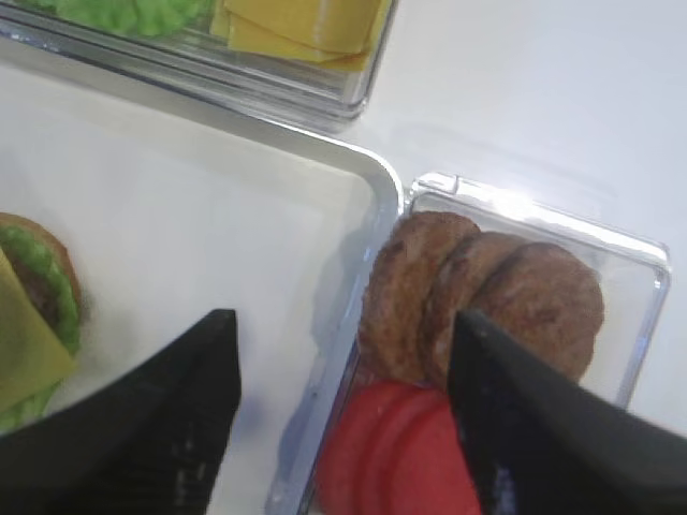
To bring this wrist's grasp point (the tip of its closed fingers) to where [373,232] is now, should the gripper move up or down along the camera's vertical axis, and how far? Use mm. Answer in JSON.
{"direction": "up", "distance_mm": 30}

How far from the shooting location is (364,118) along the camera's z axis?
304mm

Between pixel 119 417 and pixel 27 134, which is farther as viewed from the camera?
pixel 27 134

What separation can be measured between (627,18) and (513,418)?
305mm

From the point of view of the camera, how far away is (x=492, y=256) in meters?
0.257

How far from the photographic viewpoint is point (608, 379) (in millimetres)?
310

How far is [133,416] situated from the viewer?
0.077 m

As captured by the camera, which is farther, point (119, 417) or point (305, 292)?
point (305, 292)

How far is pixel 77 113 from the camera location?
0.295m

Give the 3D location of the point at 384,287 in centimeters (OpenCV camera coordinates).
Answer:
(1.7, 2.1, 23.8)

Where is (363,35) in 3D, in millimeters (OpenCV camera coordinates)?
(8, -93, 237)

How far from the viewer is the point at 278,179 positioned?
11.82 inches

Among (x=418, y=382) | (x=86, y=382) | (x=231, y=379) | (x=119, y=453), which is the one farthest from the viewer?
(x=86, y=382)

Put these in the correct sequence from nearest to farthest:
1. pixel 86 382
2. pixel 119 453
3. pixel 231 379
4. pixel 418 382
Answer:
pixel 119 453 → pixel 231 379 → pixel 418 382 → pixel 86 382

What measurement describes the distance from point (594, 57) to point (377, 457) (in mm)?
256

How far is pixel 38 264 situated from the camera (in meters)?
0.267

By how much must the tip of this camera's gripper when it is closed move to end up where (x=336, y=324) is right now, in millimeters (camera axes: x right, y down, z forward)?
(-5, 23, 178)

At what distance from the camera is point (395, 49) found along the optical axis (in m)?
0.305

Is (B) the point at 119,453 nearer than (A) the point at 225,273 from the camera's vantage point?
Yes

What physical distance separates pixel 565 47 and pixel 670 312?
0.552 ft

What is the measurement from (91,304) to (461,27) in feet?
0.864

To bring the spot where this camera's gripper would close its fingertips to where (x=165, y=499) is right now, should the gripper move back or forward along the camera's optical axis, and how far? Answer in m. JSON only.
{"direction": "back", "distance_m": 0.033}

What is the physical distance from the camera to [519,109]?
1.012ft

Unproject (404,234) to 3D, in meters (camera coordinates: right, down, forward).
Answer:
(0.027, -0.003, 0.242)

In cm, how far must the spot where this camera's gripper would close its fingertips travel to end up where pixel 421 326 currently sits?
13.8

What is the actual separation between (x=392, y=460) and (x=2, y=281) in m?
0.204

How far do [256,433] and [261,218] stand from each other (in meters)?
0.122
